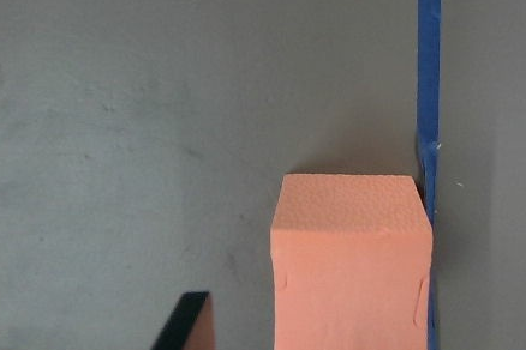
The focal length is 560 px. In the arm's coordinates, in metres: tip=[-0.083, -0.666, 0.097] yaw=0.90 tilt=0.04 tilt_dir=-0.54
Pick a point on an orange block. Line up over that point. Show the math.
Orange block: pixel (350, 234)
Going straight down, the gripper lands at: (371, 245)
Offset right in the picture ≈ -0.008 m
Offset up in the picture ≈ 0.005 m
Picture right, in the arm's axes = (cos(yaw), sin(yaw)) = (cos(0.90), sin(0.90)) = (0.622, 0.783)
Picture up, in the arm's axes = (-sin(yaw), cos(yaw)) = (-0.783, 0.622)
Move = offset right * picture right + offset up * picture up = -0.008 * (0.622, 0.783) + 0.005 * (-0.783, 0.622) = (-0.009, -0.003) m
Goal = tip + move = (-0.083, -0.666) + (-0.009, -0.003) = (-0.092, -0.669) m
Length of the move = sqrt((-0.009)^2 + (-0.003)^2) = 0.009 m
Already lined up (within 0.02 m)? 0.009 < 0.02, so yes
